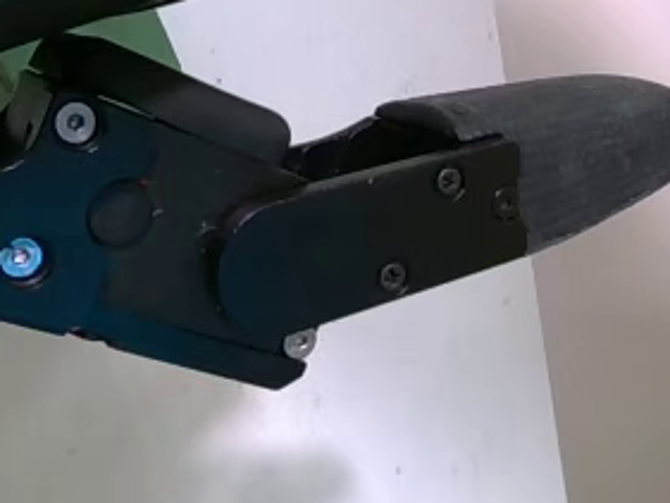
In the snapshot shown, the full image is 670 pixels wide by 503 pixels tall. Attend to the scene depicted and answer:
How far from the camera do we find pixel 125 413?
9.90 inches

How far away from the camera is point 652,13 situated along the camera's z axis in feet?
1.794

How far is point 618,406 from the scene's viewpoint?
0.654 meters

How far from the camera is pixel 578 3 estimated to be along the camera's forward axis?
1.832 ft

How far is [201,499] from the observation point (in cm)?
28.2
